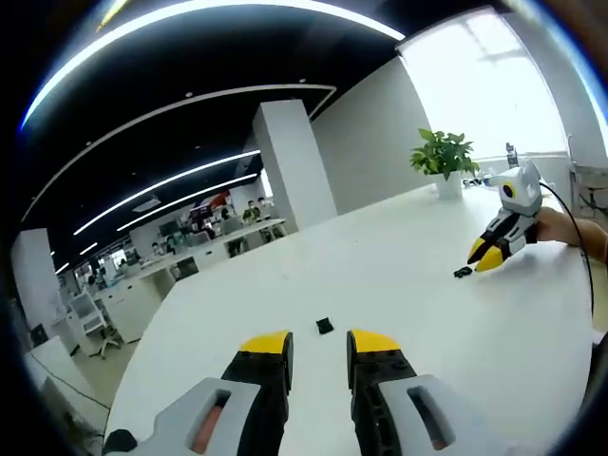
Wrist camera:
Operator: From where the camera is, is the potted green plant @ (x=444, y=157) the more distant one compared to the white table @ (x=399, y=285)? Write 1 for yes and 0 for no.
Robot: 1
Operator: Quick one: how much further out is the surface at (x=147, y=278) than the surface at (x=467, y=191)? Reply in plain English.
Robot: by 96 cm
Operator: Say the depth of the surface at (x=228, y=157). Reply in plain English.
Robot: It's 400 cm away.
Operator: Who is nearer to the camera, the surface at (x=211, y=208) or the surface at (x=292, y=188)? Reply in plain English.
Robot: Going with the surface at (x=292, y=188).
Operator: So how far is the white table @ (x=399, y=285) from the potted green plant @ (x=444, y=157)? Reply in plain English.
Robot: Close to 78 cm.
